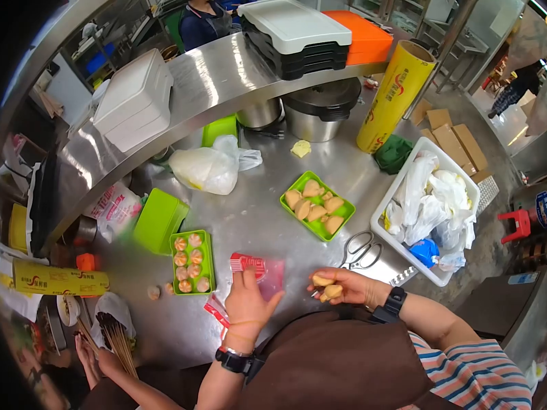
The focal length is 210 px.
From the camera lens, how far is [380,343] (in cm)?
19.3

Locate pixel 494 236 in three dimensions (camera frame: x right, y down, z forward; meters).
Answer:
(2.093, 0.273, 1.148)

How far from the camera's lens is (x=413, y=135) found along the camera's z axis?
0.617 metres

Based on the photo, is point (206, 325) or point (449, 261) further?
point (206, 325)

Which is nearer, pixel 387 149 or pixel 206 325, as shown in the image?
pixel 206 325

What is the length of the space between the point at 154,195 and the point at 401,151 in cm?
75.3

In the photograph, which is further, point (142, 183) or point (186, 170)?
point (142, 183)

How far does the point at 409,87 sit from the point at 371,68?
120 mm

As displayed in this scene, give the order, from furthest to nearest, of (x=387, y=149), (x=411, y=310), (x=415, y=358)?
(x=387, y=149)
(x=411, y=310)
(x=415, y=358)

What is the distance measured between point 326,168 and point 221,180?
353mm

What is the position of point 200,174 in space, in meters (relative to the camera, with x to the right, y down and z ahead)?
(-0.186, -0.078, 0.508)

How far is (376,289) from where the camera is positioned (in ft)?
1.180

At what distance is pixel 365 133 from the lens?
1.771 ft

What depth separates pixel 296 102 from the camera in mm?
469

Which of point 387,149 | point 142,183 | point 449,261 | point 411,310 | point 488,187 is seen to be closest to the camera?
point 411,310

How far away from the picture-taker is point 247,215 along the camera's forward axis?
56.2 centimetres

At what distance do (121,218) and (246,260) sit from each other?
1.418 ft

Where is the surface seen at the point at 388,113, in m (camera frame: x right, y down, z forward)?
(0.267, -0.226, 0.417)

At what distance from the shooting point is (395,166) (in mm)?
538

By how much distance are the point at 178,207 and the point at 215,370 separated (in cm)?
41.3

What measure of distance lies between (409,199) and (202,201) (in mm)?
555

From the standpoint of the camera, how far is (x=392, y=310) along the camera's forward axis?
0.320m

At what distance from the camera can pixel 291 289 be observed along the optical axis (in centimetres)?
50.5
